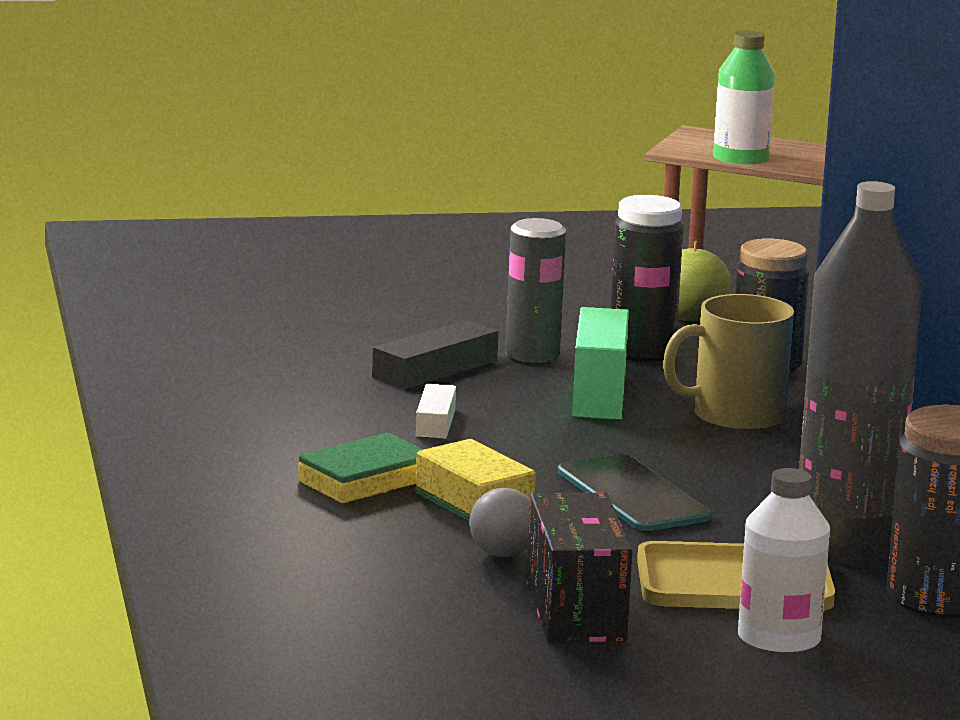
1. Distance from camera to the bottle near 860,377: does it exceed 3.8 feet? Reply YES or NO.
YES
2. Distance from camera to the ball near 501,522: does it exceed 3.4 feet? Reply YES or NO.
YES
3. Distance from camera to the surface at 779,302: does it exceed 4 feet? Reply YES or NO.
YES
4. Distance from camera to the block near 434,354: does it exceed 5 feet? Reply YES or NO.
YES
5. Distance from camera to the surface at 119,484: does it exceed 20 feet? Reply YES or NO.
NO
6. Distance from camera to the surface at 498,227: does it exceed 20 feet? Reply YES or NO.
NO
